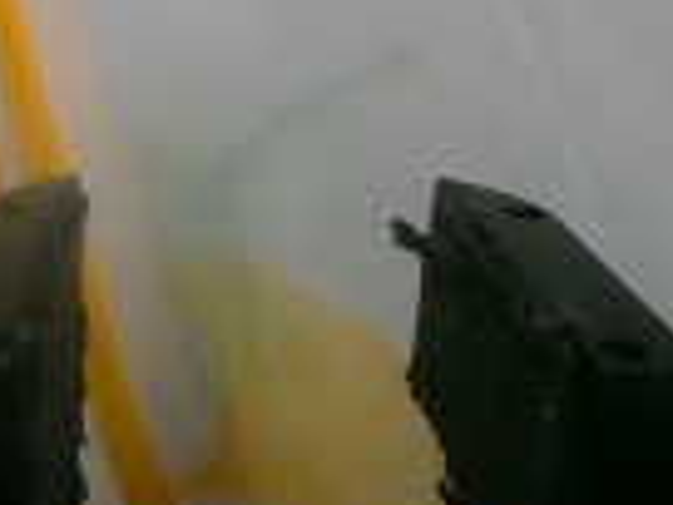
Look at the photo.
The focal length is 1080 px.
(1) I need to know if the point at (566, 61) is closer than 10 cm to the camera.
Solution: no
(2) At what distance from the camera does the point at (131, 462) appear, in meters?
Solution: It's 0.135 m away.
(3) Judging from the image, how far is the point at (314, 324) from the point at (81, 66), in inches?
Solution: I'd say 2.0 in.
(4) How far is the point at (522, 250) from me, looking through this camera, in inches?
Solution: Somewhere near 3.7 in.
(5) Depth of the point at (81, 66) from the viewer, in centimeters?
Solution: 15.2 cm.
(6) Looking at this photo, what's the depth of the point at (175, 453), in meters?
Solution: Close to 0.137 m.
